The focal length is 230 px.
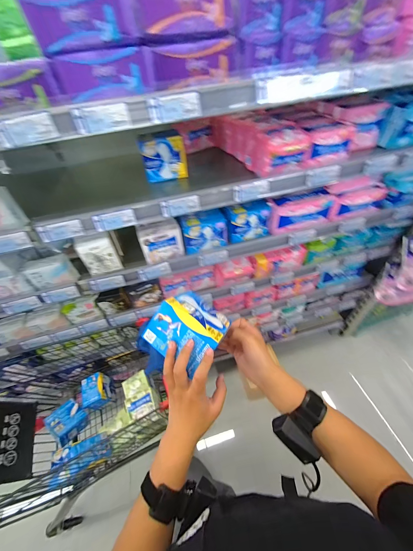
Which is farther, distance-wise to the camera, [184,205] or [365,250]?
[365,250]

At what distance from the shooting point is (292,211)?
2.307ft

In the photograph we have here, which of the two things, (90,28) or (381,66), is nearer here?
(90,28)

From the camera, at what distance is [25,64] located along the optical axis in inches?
14.23

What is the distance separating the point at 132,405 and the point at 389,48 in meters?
1.14

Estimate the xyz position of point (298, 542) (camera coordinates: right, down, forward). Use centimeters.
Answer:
(14.8, 42.7, 36.8)

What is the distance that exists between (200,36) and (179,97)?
0.305ft

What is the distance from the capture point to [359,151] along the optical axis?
721mm

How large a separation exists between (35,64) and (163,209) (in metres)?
0.31

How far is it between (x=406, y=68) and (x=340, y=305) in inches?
42.13

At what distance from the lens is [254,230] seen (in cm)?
72.8

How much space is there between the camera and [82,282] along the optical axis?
0.68m

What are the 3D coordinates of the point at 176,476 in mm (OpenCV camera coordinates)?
(-43, 283, 323)

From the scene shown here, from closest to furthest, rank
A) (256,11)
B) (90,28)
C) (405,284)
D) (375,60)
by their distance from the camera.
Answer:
1. (90,28)
2. (256,11)
3. (375,60)
4. (405,284)

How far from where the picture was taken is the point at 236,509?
1.269ft

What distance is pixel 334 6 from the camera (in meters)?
0.41

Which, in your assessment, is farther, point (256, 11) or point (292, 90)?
point (292, 90)

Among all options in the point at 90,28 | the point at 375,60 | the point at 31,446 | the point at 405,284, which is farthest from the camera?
the point at 405,284

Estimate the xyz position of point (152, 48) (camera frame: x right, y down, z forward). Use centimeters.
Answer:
(-8.9, -37.4, 37.9)

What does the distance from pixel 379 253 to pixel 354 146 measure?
538 mm

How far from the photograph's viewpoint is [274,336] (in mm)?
1391

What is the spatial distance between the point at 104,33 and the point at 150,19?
7.5 centimetres

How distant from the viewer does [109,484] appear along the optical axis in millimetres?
1166
